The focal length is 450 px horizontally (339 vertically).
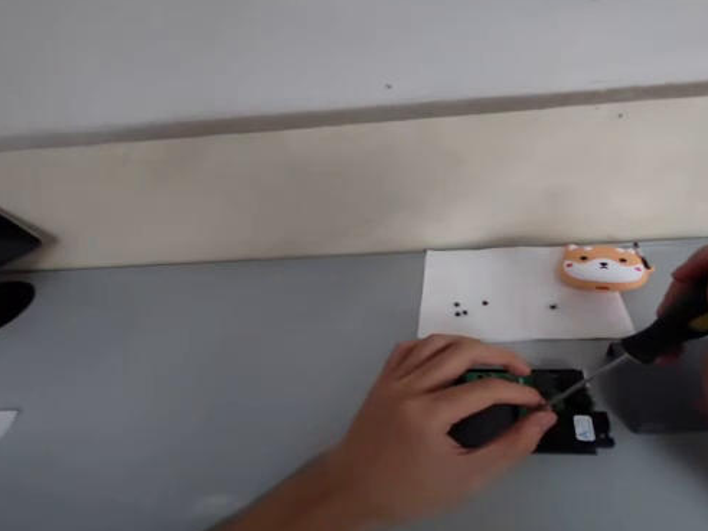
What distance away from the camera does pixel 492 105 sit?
0.290 m

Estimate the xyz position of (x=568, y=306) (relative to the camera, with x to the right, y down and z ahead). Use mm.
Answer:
(176, 45, 349)

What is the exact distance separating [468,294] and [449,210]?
0.098 meters

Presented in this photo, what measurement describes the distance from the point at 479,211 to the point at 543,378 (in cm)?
18.2

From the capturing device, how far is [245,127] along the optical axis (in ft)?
1.132

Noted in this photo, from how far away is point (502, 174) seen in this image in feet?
1.111

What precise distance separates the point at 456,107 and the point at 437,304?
20.8 centimetres

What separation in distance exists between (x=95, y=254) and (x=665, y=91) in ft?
1.807

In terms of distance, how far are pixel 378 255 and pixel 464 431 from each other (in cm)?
24.9

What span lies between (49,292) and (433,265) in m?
0.401

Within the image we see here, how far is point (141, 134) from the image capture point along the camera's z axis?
0.372 meters

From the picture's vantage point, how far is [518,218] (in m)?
0.375

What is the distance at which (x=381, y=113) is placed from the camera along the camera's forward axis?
312mm

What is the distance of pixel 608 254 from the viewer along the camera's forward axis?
34.3 cm

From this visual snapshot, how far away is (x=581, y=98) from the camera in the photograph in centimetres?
27.6

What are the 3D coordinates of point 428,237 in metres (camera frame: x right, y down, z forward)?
(0.071, -0.034, 0.416)

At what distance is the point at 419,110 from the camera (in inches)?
11.97

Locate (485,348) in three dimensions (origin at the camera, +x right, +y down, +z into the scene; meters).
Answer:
(0.079, 0.065, 0.266)
